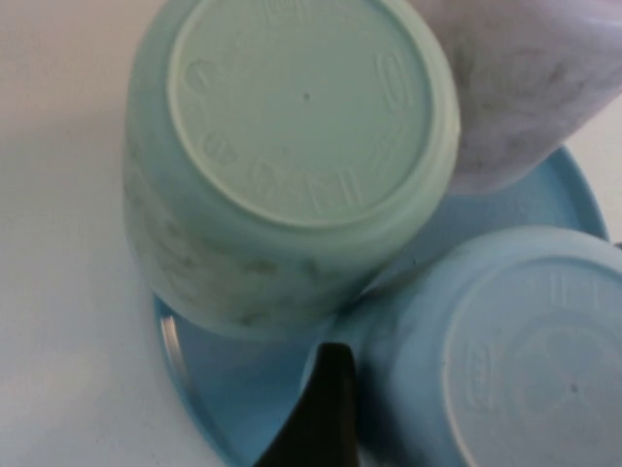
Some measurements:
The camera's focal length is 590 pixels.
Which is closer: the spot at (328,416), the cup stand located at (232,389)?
It's the spot at (328,416).

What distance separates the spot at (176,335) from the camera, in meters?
I'd say 0.25 m.

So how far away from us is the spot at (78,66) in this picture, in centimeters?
I'd say 27 cm.

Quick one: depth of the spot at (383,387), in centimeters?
10 cm, roughly.

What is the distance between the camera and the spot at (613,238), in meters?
That's 0.30 m.

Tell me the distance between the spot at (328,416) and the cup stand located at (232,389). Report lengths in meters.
Looks like 0.17 m.

